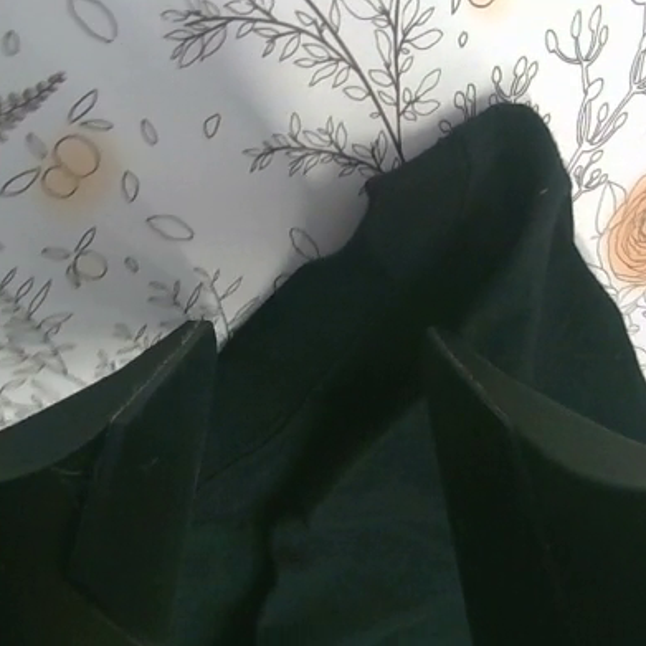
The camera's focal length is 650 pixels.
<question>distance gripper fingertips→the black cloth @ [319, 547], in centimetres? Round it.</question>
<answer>7 cm</answer>
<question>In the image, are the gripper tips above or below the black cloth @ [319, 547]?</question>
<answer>above</answer>
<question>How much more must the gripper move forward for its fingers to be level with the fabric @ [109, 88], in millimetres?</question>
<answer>24 mm</answer>
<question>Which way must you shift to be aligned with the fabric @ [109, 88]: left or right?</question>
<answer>left</answer>
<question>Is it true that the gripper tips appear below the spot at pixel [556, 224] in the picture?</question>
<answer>yes</answer>
